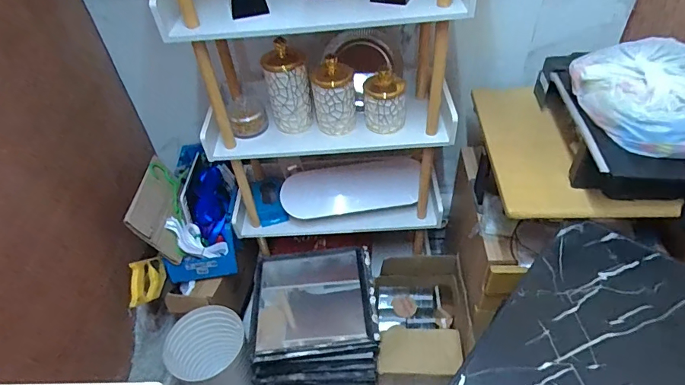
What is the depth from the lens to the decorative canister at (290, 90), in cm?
104.9
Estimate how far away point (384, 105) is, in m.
1.008
